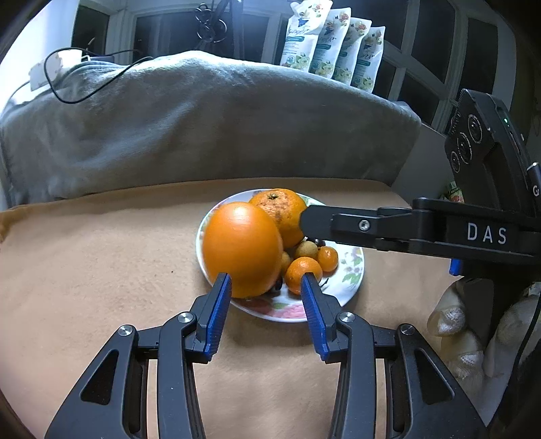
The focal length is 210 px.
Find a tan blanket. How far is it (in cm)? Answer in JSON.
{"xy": [100, 236], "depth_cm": 20.3}
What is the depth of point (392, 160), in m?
0.375
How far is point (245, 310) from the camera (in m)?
0.151
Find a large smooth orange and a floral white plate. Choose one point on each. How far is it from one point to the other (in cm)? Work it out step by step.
Large smooth orange: pixel (241, 244), depth ≈ 14.0 cm
Floral white plate: pixel (284, 307), depth ≈ 16.8 cm
Difference in the image plane ≈ 6.6 cm
Depth difference = 16.8 − 14.0 = 2.8 cm
Straight-line distance = √(difference in the image plane² + depth difference²) = √(6.6² + 2.8²) = 7.2 cm
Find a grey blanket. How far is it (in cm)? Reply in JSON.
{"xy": [188, 116], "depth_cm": 21.4}
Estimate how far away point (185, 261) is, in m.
0.209
